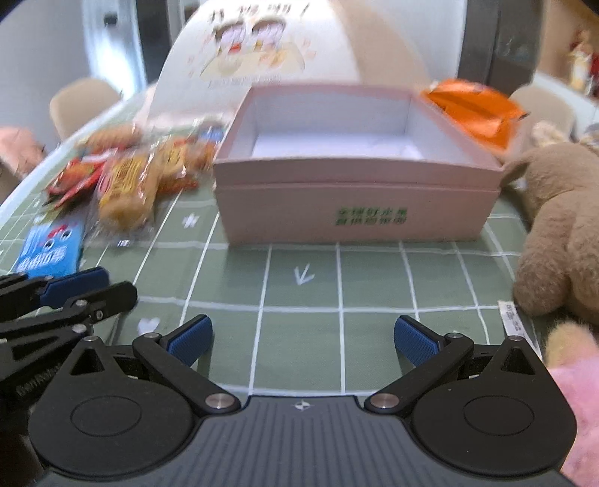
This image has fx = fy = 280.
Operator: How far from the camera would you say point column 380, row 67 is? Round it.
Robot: 43 cm
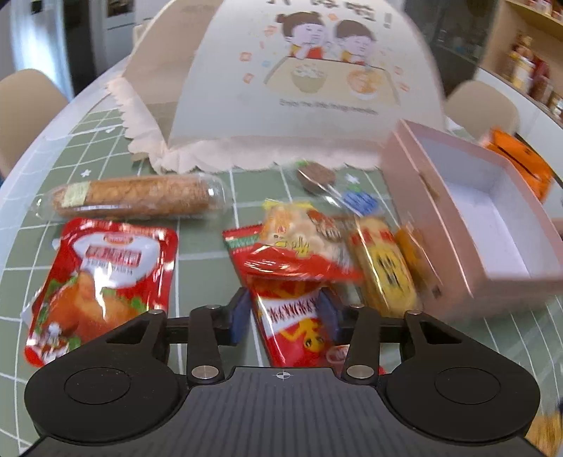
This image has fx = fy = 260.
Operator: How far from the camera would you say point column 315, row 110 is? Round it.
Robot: 27 cm
